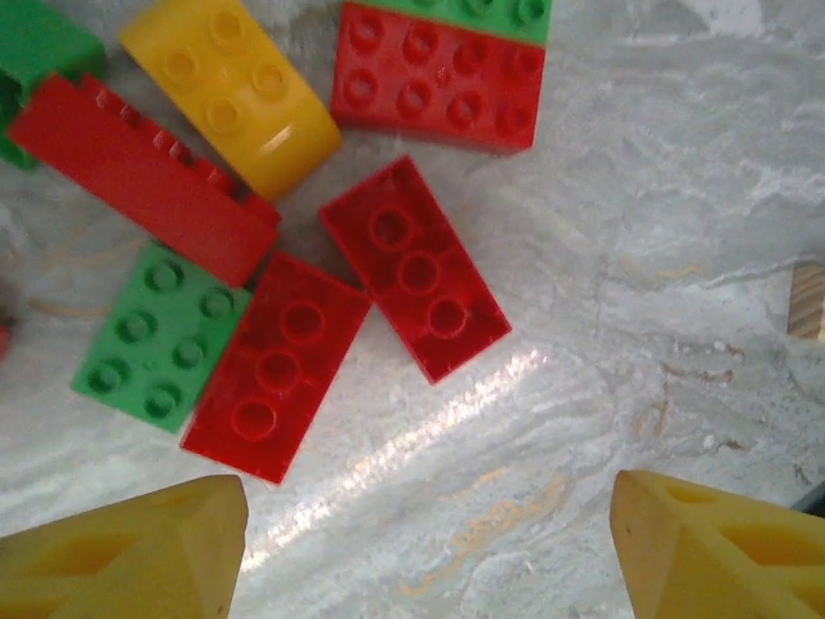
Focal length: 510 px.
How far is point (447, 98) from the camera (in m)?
0.153
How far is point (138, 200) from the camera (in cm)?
12.7
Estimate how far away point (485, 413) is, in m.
0.189
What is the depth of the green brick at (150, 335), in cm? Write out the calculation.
Physical size ~ 3.1 cm
Opposite edges: (111, 314), (212, 369)
Size in the image = sqrt((212 - 111)**2 + (369 - 314)**2) = 115 px
Distance from the camera = focal length * physical size / size in the image = 510 * 3.1 / 115 = 13.7 cm
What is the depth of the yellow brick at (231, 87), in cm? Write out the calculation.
Physical size ~ 3.1 cm
Opposite edges: (192, 123), (276, 48)
Size in the image = sqrt((276 - 192)**2 + (123 - 48)**2) = 113 px
Distance from the camera = focal length * physical size / size in the image = 510 * 3.1 / 113 = 14.0 cm
